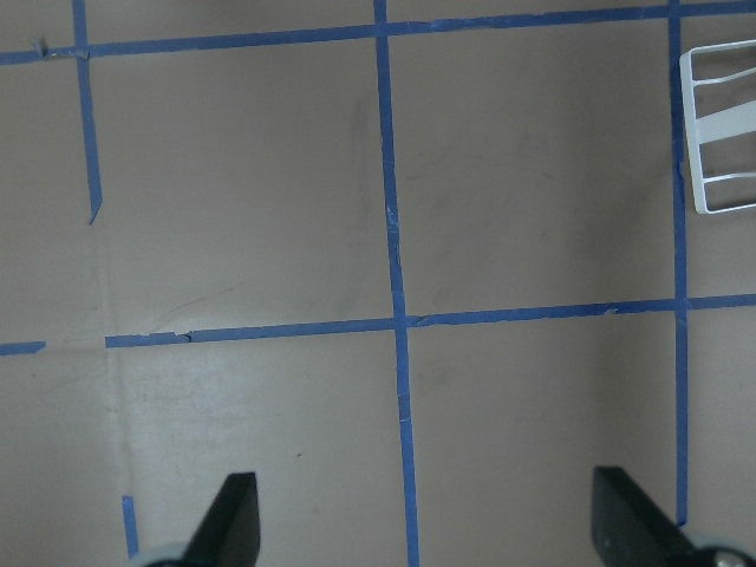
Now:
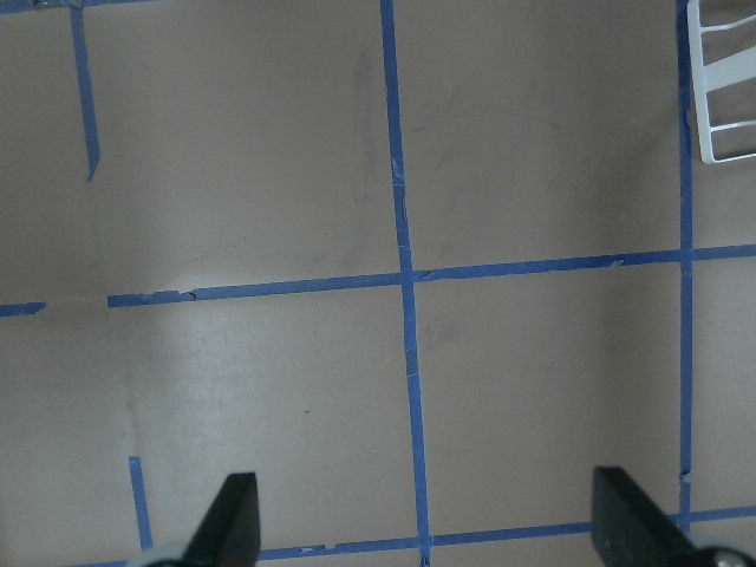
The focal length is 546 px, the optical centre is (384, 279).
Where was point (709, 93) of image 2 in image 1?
[702, 145]
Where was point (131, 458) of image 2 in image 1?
[124, 498]
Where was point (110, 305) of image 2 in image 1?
[108, 345]
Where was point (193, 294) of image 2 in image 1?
[188, 336]
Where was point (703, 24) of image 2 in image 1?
[695, 77]
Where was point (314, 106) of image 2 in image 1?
[311, 155]
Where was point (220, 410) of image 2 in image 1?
[213, 451]
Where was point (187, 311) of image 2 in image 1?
[183, 352]
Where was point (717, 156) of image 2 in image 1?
[711, 207]
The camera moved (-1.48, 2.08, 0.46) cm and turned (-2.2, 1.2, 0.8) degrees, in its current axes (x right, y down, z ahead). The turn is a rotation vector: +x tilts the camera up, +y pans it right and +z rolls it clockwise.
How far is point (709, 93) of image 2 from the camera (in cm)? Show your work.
In image 1: (702, 145)
Lens distortion: small
Without the rotation = (702, 145) rotated by (2.2, -1.2, -0.8) degrees = (688, 120)
Disparity in y = 120 - 93 = 27 px
Pixels from centre = 120 - 279 = -159 px
Depth = (focal length × move down - pixels from centre × move ahead) / disparity = (546 × 2.08 - (-159) × 0.46) / 27 = (1135.68 - (-73.14)) / 27 = 1208.82 / 27 = 44.8 cm
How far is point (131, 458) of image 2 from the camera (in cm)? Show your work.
In image 1: (124, 498)
Lens distortion: small
Without the rotation = (124, 498) rotated by (2.2, -1.2, -0.8) degrees = (117, 480)
Disparity in y = 480 - 458 = 22 px
Pixels from centre = 480 - 279 = 201 px
Depth = (focal length × move down - pixels from centre × move ahead) / disparity = (546 × 2.08 - 201 × 0.46) / 22 = (1135.68 - 92.46) / 22 = 1043.22 / 22 = 47.4 cm
